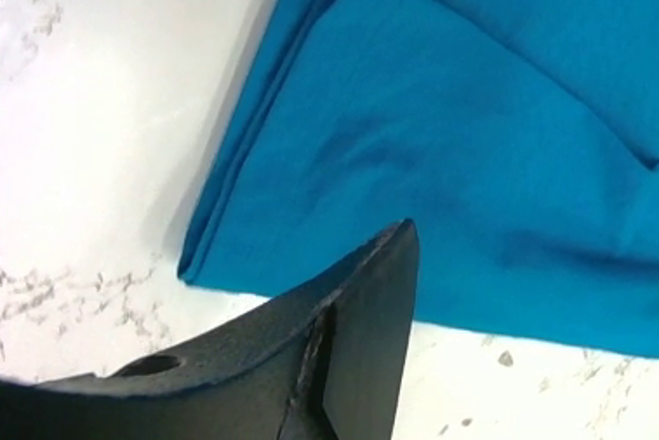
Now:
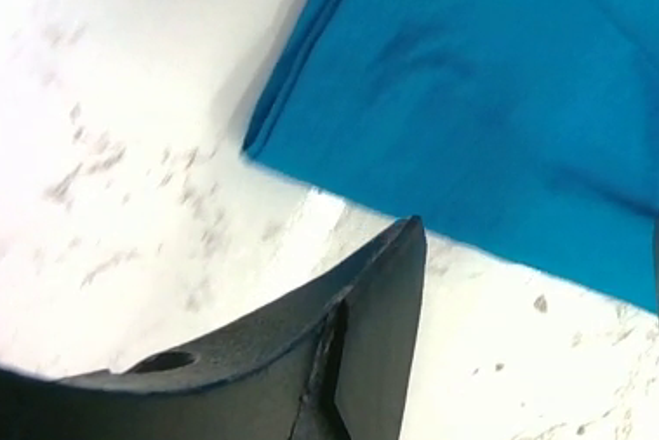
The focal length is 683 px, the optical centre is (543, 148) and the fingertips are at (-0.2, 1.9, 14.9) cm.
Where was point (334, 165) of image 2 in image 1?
[278, 275]
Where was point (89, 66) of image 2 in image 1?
[5, 208]
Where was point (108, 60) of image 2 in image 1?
[24, 199]
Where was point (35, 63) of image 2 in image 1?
out of view
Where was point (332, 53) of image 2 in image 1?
[264, 166]
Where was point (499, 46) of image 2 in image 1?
[443, 129]
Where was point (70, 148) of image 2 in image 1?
out of view
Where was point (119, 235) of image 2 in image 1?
[59, 365]
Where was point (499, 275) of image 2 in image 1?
[460, 340]
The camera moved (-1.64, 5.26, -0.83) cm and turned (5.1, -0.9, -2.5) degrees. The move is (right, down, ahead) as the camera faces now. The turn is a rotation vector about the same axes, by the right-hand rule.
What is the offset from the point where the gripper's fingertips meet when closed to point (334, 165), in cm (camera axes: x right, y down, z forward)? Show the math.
In image 1: (278, 275)
Lens distortion: small
Without the rotation = (278, 275) rotated by (-5.1, 0.9, 2.5) degrees = (278, 326)
Parallax in y = 326 - 165 = 161 px
Pixels from centre = 326 - 148 = 178 px
Depth = (focal length * move down - pixels from centre * move ahead) / parallax = (683 * 5.26 - 178 * (-0.83)) / 161 = (3592.58 - (-147.74)) / 161 = 3740.32 / 161 = 23.2 cm
Right of the camera = (x - centre x) * depth / focal length = (334 - 543) * 23.2 / 683 = -7.1 cm
Down from the camera = (y - centre y) * depth / focal length = (165 - 148) * 23.2 / 683 = 0.6 cm
Offset = (right, down, depth) - fingertips = (-7.1, 0.6, 23.2) - (-0.2, 1.9, 14.9) = (-6.9, -1.3, 8.3) cm
Between the fingers? no
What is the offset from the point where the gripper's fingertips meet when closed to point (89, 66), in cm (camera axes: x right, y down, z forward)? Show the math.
In image 1: (5, 208)
Lens distortion: small
Without the rotation = (5, 208) rotated by (-5.1, 0.9, 2.5) degrees = (13, 245)
Parallax in y = 245 - 66 = 179 px
Pixels from centre = 245 - 148 = 97 px
Depth = (focal length * move down - pixels from centre * move ahead) / parallax = (683 * 5.26 - 97 * (-0.83)) / 179 = (3592.58 - (-80.51)) / 179 = 3673.09 / 179 = 20.5 cm
Right of the camera ≈ -13.8 cm
Down from the camera ≈ -2.5 cm
Offset = (right, down, depth) - fingertips = (-13.8, -2.5, 20.5) - (-0.2, 1.9, 14.9) = (-13.6, -4.4, 5.6) cm
Between the fingers? no
